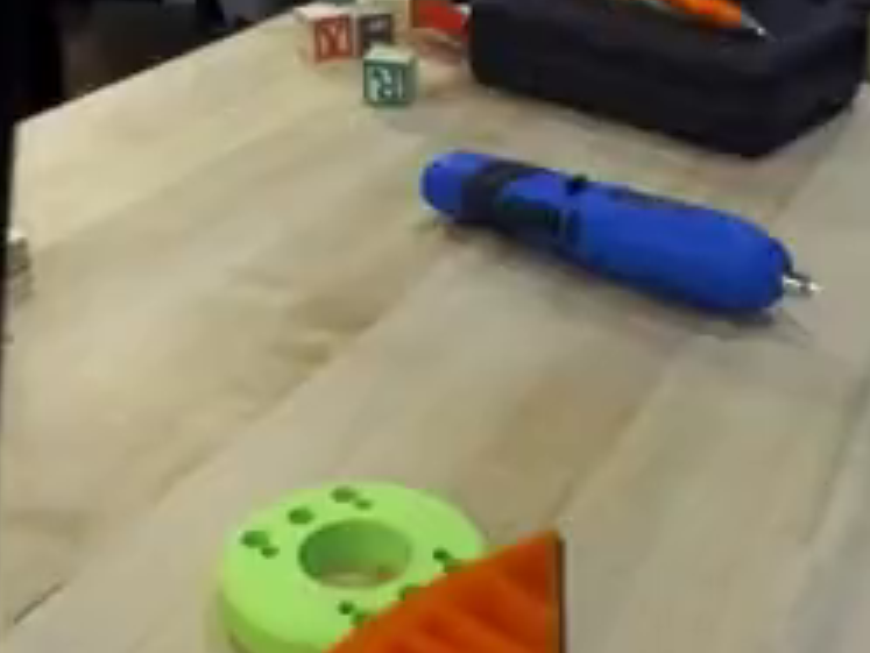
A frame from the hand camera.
> Am I right that the blue screwdriver at pixel (x=686, y=253) is wider than 6cm? (Y/N)
N.
> I need the actual distance from the blue screwdriver at pixel (x=686, y=253) to the lime-green disc at pixel (x=330, y=556), not the on-screen one. Answer in a sentence.
The blue screwdriver at pixel (x=686, y=253) and the lime-green disc at pixel (x=330, y=556) sit about 25.7cm from each other.
> Could you estimate how far the blue screwdriver at pixel (x=686, y=253) is from the camera? Answer in a sentence.
The camera sees the blue screwdriver at pixel (x=686, y=253) at a depth of 59.9cm.
> Along its longest axis, how long is the blue screwdriver at pixel (x=686, y=253)? Answer in a sentence.
Along its longest axis, the blue screwdriver at pixel (x=686, y=253) measures 21.5cm.
> What distance is the lime-green disc at pixel (x=330, y=556) from the camera at? Answer in a sentence.
From the viewpoint of this photo, the lime-green disc at pixel (x=330, y=556) is 43.2cm away.
